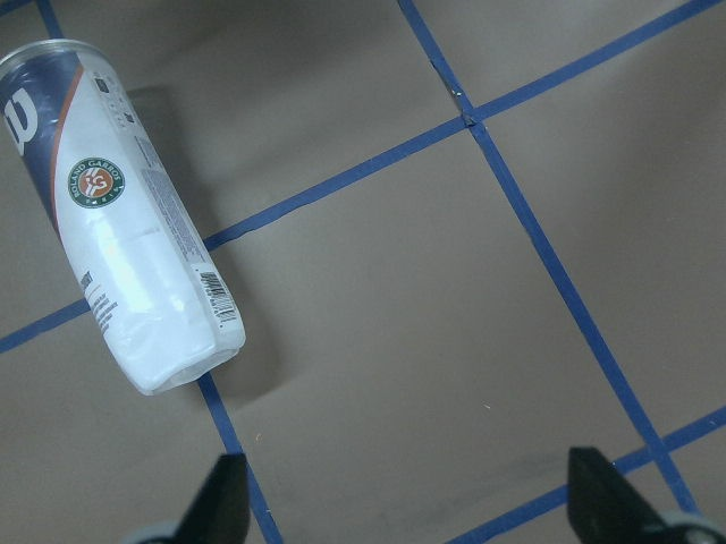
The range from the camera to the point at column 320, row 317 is 0.348 m.
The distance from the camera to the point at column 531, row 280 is 0.342 m.
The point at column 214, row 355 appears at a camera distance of 0.291 m.
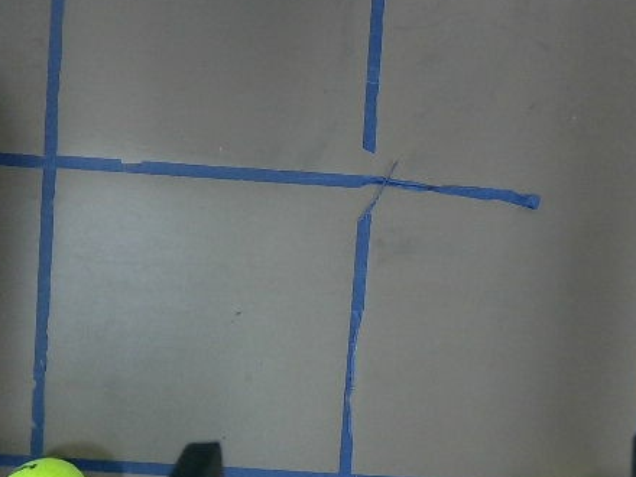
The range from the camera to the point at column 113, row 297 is 0.538 m.
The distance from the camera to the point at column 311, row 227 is 0.524 m.
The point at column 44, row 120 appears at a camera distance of 0.528 m.
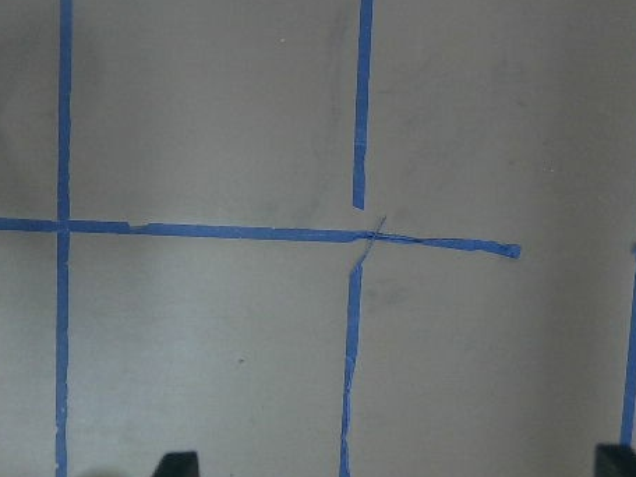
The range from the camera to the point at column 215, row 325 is 0.548 m.
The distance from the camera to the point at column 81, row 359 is 0.556 m.
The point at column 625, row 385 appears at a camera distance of 0.539 m.
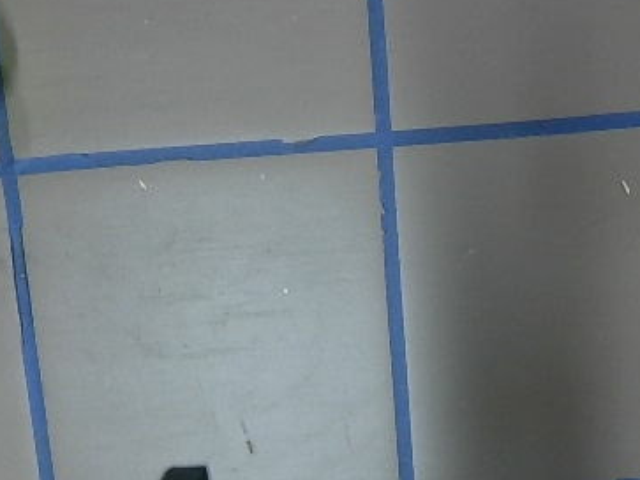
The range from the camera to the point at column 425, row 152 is 0.518 m.
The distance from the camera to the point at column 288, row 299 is 0.537 m.
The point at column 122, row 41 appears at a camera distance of 0.533 m.
